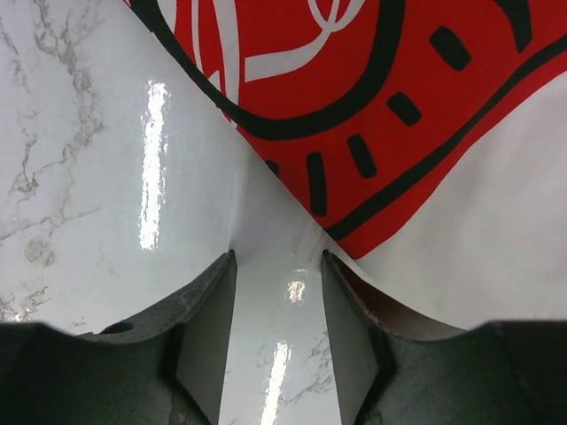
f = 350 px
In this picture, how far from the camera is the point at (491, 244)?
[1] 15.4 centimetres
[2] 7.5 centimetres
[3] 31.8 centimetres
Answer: 1
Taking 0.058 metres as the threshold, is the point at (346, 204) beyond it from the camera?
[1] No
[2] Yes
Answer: 2
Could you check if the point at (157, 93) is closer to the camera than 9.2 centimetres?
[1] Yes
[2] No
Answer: 2
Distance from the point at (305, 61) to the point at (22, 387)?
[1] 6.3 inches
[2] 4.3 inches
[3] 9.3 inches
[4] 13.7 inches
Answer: 2
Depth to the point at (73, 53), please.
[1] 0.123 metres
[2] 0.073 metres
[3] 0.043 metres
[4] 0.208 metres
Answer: 1
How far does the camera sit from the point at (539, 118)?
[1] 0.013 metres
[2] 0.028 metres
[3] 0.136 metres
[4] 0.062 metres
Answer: 3
